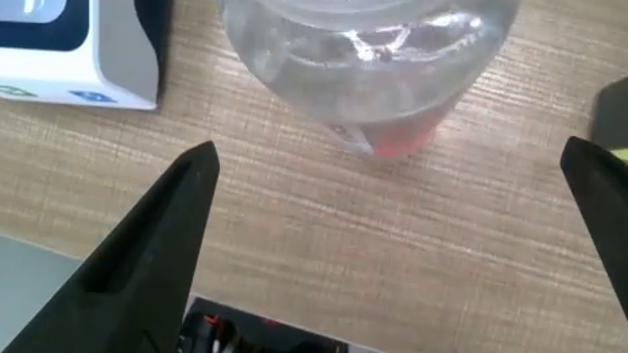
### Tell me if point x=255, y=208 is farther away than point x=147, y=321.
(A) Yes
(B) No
A

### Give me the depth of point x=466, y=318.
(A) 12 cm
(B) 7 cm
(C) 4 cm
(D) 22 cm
D

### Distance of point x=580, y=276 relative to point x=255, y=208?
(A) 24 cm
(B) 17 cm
B

